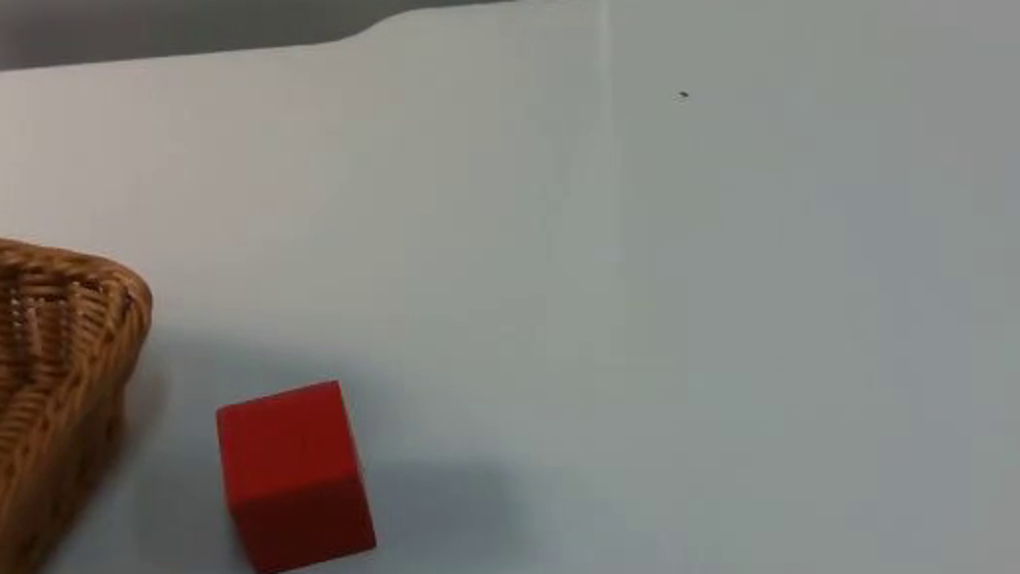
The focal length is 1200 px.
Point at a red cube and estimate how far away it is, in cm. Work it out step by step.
Pixel: (296, 498)
Edge pixels: (271, 397), (313, 563)
Size in the image = sqrt((313 - 271)^2 + (563 - 397)^2) = 171 px
True size: about 6.7 cm
Distance = focal length * true size / size in the image = 1200 * 6.7 / 171 = 47.0 cm
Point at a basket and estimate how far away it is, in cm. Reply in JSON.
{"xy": [20, 336], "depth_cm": 52.8}
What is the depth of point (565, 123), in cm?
66.6
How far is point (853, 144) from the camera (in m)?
0.636
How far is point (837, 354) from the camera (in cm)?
53.6
